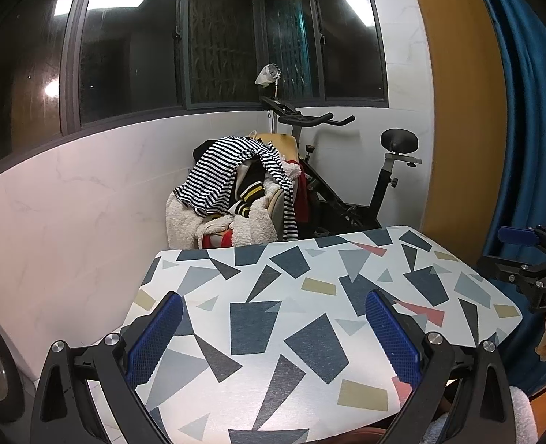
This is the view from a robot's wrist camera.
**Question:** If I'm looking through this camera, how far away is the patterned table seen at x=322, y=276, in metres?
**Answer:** 0.567 m, roughly.

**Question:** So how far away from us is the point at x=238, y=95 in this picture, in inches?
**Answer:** Around 64.8 in.

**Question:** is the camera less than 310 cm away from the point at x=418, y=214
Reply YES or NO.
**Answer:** YES.

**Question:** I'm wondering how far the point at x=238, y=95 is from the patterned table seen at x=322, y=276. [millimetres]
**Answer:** Somewhere around 1657 mm.

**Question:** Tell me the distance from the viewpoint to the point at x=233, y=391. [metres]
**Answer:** 0.294 m or so.

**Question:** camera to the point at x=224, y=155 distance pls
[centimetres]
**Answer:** Around 97.5 cm.

